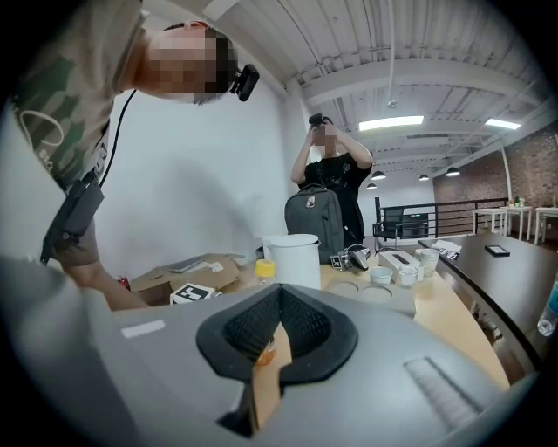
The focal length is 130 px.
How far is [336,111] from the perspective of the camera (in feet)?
6.666

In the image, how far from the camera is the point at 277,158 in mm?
1221

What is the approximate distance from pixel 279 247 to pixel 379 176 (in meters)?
4.963

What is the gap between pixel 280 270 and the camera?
1.052ft

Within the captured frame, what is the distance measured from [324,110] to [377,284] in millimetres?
2931

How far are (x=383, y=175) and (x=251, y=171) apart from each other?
182.26 inches

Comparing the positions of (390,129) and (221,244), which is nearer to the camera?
(221,244)

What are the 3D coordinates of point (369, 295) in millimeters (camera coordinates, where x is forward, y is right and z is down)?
(293, 241, 204)

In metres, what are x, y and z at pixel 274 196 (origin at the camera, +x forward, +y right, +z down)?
(1.130, -0.061, -0.209)

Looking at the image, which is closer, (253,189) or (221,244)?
(221,244)

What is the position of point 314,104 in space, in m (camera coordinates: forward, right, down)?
(1.518, 0.481, -1.698)

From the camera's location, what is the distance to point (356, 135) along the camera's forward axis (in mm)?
2836

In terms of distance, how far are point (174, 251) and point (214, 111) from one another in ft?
2.734

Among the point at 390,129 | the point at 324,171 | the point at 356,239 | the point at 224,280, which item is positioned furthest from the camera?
the point at 390,129

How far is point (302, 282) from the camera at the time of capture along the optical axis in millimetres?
309

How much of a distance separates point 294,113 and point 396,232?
265.0 centimetres

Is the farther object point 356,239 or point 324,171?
point 324,171

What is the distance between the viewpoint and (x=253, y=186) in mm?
917

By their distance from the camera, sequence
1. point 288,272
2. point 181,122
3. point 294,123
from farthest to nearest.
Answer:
point 294,123 → point 181,122 → point 288,272

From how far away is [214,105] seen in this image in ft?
2.046

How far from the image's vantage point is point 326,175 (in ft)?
2.712

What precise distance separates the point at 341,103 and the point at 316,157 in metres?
1.606

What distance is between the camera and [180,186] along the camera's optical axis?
507 mm
